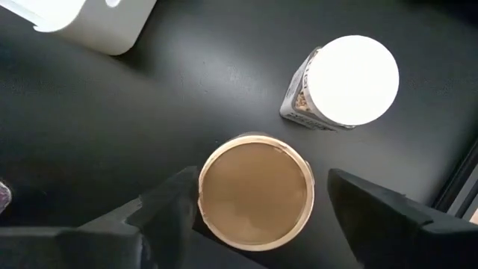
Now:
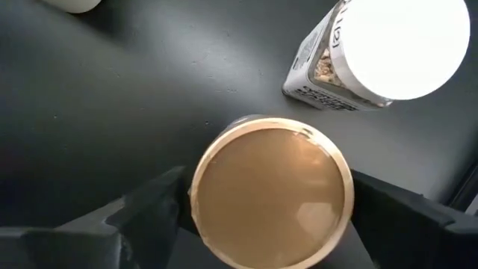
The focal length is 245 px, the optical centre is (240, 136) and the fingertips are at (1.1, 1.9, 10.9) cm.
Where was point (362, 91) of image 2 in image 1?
[326, 119]
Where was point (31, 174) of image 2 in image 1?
[70, 183]
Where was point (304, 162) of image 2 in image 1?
[278, 169]
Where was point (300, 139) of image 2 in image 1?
[276, 151]
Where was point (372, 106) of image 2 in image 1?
[343, 128]
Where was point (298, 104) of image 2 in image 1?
[293, 124]
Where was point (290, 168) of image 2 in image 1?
[269, 173]
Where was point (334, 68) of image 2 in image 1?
[306, 102]
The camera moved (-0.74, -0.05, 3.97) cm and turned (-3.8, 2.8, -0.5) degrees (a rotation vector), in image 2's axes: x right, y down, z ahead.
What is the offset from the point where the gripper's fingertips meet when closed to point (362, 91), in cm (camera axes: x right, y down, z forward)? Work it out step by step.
Same point in image 1: (326, 119)
Lens distortion: small
Without the rotation = (326, 119) rotated by (3.8, -2.8, 0.5) degrees = (314, 104)
Shift in x = 314 - 362 = -48 px
Pixels from centre = 314 - 240 = 74 px
Depth = (focal length · move right - pixels from centre · move ahead) / shift = (245 · (-0.74) - 74 · 3.97) / (-48) = (-181.3 - 293.78) / (-48) = -475.08 / (-48) = 9.9 cm
Right of the camera = (x - centre x) · depth / focal length = (362 - 240) · 9.9 / 245 = 4.9 cm
Down from the camera = (y - centre y) · depth / focal length = (91 - 136) · 9.9 / 245 = -1.8 cm
From the fingertips = (right, down, depth) - fingertips = (4.9, -1.8, 9.9) - (1.1, 1.9, 10.9) = (3.8, -3.7, -1.0) cm
Is that point where the fingertips would close? no
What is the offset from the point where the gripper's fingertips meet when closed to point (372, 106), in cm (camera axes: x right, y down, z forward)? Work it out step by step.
Same point in image 1: (343, 128)
Lens distortion: small
Without the rotation = (343, 128) rotated by (3.8, -2.8, 0.5) degrees = (330, 113)
Shift in x = 330 - 372 = -42 px
Pixels from centre = 330 - 240 = 90 px
Depth = (focal length · move right - pixels from centre · move ahead) / shift = (245 · (-0.74) - 90 · 3.97) / (-42) = (-181.3 - 357.3) / (-42) = -538.6 / (-42) = 12.8 cm
Right of the camera = (x - centre x) · depth / focal length = (372 - 240) · 12.8 / 245 = 6.9 cm
Down from the camera = (y - centre y) · depth / focal length = (106 - 136) · 12.8 / 245 = -1.6 cm
From the fingertips = (right, down, depth) - fingertips = (6.9, -1.6, 12.8) - (1.1, 1.9, 10.9) = (5.8, -3.5, 1.9) cm
Is that point where the fingertips would close? no
